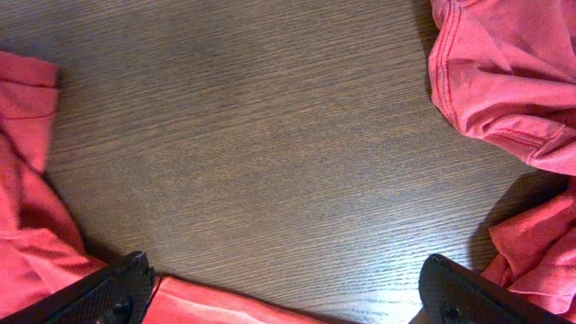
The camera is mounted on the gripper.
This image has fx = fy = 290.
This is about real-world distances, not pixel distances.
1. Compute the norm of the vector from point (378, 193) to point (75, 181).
23.5 cm
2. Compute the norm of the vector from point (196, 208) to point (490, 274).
22.9 cm
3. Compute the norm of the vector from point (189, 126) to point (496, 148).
23.2 cm
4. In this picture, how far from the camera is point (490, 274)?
21.8 cm
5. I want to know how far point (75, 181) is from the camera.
22.6 cm
